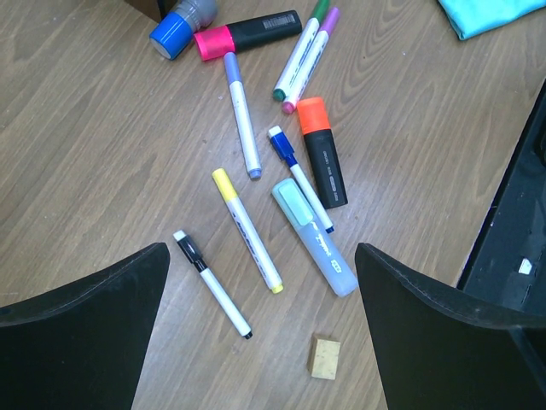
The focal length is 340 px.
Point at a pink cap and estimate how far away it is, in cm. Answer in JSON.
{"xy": [215, 42], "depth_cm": 31.0}
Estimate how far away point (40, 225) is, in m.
0.285
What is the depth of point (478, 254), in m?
0.337
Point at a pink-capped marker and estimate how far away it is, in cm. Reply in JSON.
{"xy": [328, 25], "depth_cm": 33.6}
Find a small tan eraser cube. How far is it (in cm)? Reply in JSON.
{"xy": [325, 349], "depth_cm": 29.1}
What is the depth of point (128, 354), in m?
0.110
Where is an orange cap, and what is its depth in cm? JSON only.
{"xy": [311, 110], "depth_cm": 31.3}
